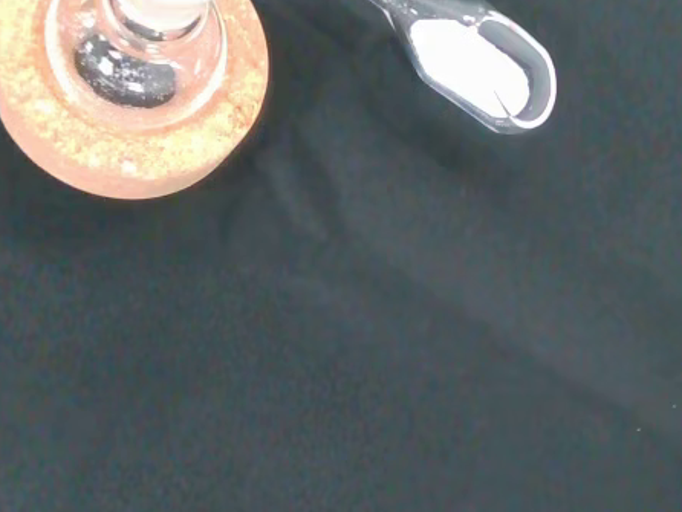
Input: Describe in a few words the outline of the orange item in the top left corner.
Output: Round, cut off by the edges
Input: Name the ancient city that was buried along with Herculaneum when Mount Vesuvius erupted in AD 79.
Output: The city was Pompeii.
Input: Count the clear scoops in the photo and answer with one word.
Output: One
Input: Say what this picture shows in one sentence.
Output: A dark surface is seen from above, with a round orange object with a clear glassy centre at the top left and a transparent scoop holding something white at the top.
Input: quick q: the spot at column 470, row 340 farther from cam than the spot at column 3, row 249?
Output: Yes
